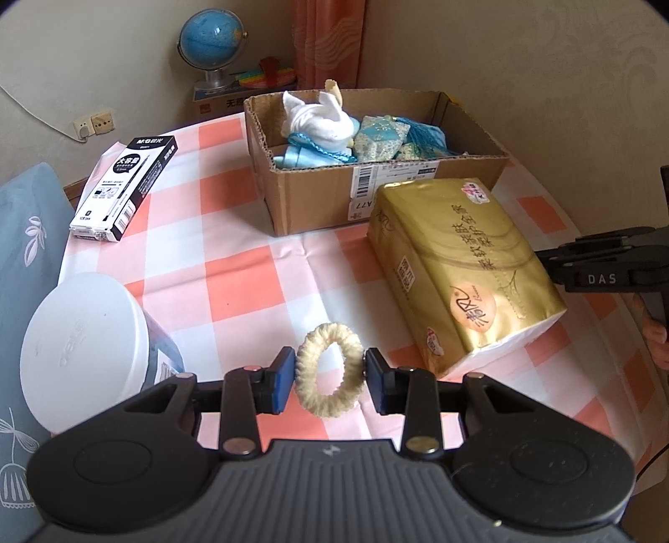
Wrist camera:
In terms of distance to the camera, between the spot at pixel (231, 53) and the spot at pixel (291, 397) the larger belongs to the spot at pixel (231, 53).
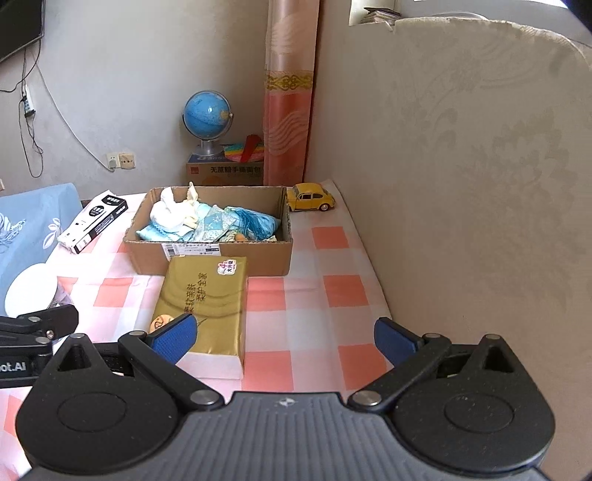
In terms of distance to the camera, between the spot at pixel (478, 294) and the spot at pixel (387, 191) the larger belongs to the spot at pixel (387, 191).
